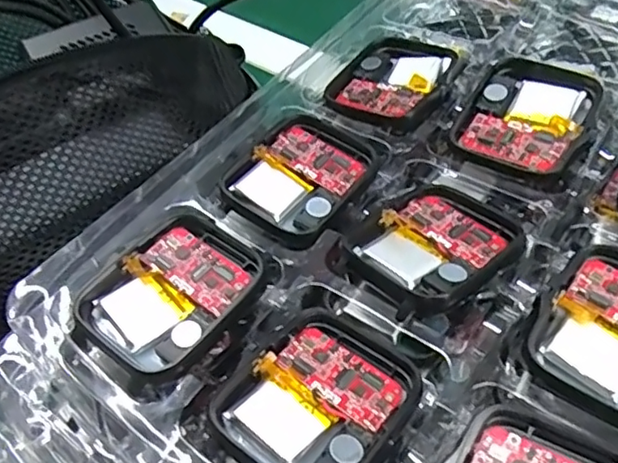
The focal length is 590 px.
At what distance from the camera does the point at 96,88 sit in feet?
0.87

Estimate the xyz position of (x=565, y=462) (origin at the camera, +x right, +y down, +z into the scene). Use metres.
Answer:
(0.052, 0.046, 0.119)

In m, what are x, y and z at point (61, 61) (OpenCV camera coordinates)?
(-0.108, -0.075, 0.257)

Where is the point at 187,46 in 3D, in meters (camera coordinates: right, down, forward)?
(-0.069, -0.105, 0.332)

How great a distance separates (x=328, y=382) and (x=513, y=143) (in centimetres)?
9.6

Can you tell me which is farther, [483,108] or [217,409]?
[483,108]

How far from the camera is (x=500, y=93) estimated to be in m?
0.20

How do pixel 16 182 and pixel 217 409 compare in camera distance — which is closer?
pixel 217 409

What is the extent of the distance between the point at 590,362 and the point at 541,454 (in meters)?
0.03

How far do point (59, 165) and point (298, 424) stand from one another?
18.3 cm

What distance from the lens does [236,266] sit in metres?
0.16

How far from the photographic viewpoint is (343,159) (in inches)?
7.42

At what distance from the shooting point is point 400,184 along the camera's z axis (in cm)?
18.4

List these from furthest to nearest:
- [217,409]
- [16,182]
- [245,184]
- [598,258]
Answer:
[16,182]
[245,184]
[598,258]
[217,409]

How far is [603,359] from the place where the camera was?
14.0 cm

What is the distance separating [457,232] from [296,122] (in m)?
0.07

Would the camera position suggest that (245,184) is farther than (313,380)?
Yes

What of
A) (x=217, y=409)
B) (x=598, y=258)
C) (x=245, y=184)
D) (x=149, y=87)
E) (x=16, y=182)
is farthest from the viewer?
(x=149, y=87)

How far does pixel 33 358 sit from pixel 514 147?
149 millimetres

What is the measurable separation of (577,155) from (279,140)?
91mm

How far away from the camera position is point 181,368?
0.14 metres

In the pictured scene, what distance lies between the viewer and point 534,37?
0.754 feet

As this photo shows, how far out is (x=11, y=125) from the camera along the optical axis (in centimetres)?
25.1
